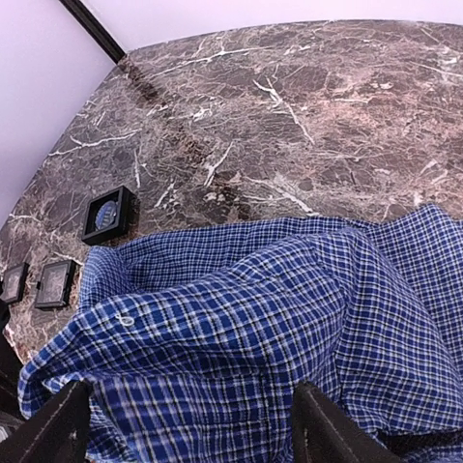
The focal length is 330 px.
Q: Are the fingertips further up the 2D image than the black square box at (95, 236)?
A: no
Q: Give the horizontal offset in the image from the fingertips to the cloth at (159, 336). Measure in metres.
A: left 0.011 metres
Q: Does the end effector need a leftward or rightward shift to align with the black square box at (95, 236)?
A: left
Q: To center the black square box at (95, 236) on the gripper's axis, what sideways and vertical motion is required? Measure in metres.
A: left 0.128 metres; down 0.103 metres
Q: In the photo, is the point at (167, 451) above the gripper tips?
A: no
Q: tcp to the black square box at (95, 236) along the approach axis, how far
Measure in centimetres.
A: 32.1 centimetres
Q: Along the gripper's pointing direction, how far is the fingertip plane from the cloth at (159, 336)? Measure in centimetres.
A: 2.1 centimetres
